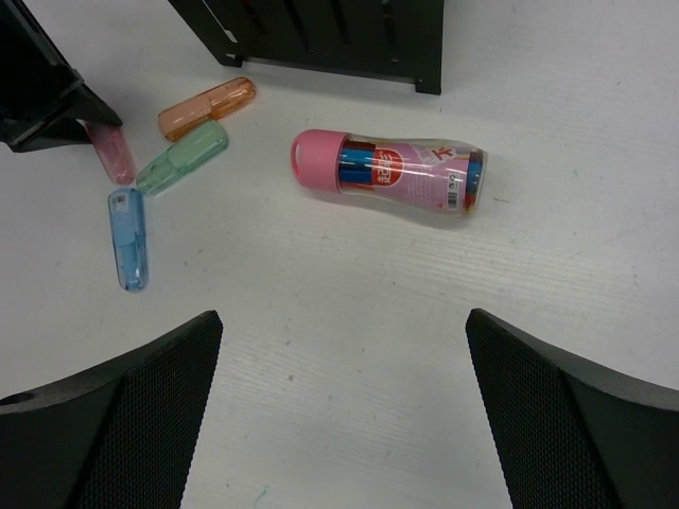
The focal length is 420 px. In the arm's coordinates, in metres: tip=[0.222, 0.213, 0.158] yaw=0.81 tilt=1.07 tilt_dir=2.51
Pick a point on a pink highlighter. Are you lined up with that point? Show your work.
Pink highlighter: at (109, 152)
Going straight down, the gripper lands at: (393, 322)
Error right in the image ≈ -0.233 m
Error up in the image ≈ 0.142 m
Image right, in the arm's axes = (cos(yaw), sin(yaw)) = (cos(0.81), sin(0.81)) = (0.689, 0.724)
Image up, in the arm's axes = (-sin(yaw), cos(yaw)) = (-0.724, 0.689)
Move = error right * image right + error up * image up = -0.233 * (0.689, 0.724) + 0.142 * (-0.724, 0.689) = (-0.263, -0.071) m
Goal = tip + move = (0.222, 0.213) + (-0.263, -0.071) = (-0.041, 0.142) m
Length of the move = sqrt((-0.263)^2 + (-0.071)^2) = 0.272 m
Lined up (within 0.02 m)? 0.272 >= 0.02, so no
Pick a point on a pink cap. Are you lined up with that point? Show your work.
Pink cap: at (318, 161)
Going straight down, the gripper lands at: (393, 322)
Error right in the image ≈ -0.044 m
Error up in the image ≈ 0.107 m
Image right, in the arm's axes = (cos(yaw), sin(yaw)) = (cos(0.81), sin(0.81)) = (0.689, 0.724)
Image up, in the arm's axes = (-sin(yaw), cos(yaw)) = (-0.724, 0.689)
Move = error right * image right + error up * image up = -0.044 * (0.689, 0.724) + 0.107 * (-0.724, 0.689) = (-0.108, 0.042) m
Goal = tip + move = (0.222, 0.213) + (-0.108, 0.042) = (0.114, 0.255) m
Length of the move = sqrt((-0.108)^2 + 0.042^2) = 0.116 m
Lined up (within 0.02 m)? 0.116 >= 0.02, so no
